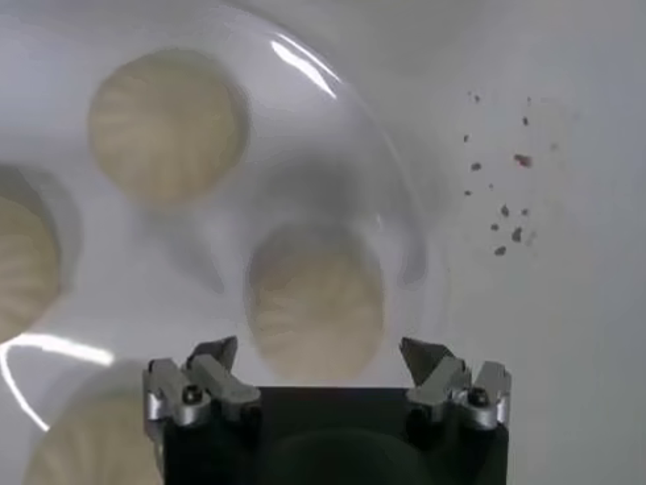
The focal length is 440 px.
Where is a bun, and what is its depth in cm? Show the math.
Pixel: (315, 302)
Edge pixels: (252, 315), (381, 315)
Span in pixels = 381 - 252 = 129 px
Real span ≈ 7.6 cm
Distance from the camera = focal length × real span / span in pixels = 440 × 7.6 / 129 = 25.9 cm
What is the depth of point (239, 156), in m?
0.261
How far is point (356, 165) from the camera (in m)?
0.275
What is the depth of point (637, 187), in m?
0.323
